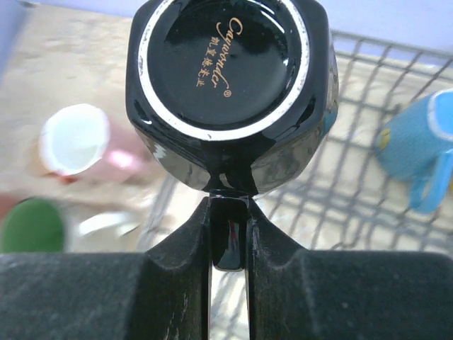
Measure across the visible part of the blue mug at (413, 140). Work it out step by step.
Real size ≈ 11.2 cm
Endpoints: (413, 103), (413, 210)
Size in pixels = 210 − 103 = 107 px
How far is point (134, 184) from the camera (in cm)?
41.3
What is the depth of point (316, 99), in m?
0.071
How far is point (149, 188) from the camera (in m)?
0.407
